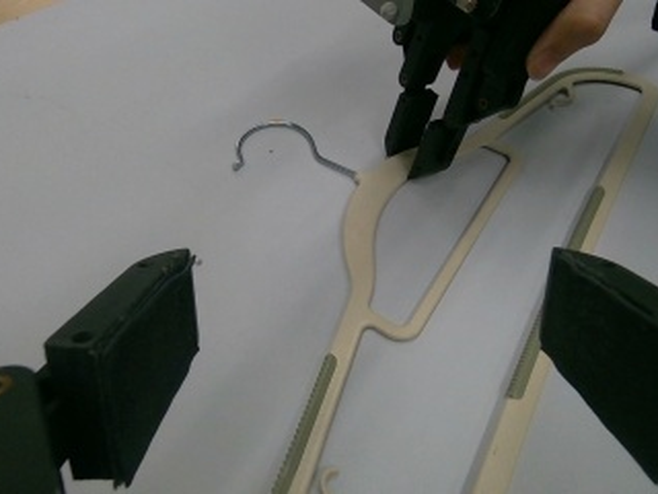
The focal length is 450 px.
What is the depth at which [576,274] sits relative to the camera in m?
0.086

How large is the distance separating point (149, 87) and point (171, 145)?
63 mm

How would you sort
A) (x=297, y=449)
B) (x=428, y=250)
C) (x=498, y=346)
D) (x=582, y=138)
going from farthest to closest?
(x=582, y=138)
(x=428, y=250)
(x=498, y=346)
(x=297, y=449)

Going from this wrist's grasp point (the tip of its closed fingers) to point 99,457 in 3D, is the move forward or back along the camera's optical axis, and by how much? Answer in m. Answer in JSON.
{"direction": "back", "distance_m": 0.047}

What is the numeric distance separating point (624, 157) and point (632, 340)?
10.22 inches

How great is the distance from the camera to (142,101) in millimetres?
295

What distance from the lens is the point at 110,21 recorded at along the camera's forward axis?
35.2cm

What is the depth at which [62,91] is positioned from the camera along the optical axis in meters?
0.298

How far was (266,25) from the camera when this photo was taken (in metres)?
0.358

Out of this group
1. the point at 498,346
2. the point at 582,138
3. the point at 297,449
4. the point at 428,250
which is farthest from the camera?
the point at 582,138

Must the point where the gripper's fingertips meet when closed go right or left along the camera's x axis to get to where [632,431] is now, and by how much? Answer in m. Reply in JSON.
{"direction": "right", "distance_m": 0.042}

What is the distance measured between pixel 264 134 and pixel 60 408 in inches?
9.33

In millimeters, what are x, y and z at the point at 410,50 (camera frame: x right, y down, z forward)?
(44, -107, 243)

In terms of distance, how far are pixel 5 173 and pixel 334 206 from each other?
190mm

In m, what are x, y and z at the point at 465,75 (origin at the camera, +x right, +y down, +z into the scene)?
(0.066, -0.083, 0.216)

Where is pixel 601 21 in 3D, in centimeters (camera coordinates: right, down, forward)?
(11.1, -9.2, 18.2)

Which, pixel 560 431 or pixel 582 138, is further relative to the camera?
pixel 582 138

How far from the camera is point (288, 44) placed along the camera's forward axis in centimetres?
34.4

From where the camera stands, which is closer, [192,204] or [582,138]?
[192,204]

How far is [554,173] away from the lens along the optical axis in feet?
0.895

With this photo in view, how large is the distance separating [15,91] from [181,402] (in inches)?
9.94

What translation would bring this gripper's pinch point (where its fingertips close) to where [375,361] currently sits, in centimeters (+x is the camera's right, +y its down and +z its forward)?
(1.2, 4.3, 8.4)

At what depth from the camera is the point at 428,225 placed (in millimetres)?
245

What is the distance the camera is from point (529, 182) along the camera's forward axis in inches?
10.52

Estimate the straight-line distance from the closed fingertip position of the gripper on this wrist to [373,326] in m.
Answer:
0.098

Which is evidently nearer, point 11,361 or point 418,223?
point 11,361

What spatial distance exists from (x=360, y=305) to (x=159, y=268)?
13.7 cm
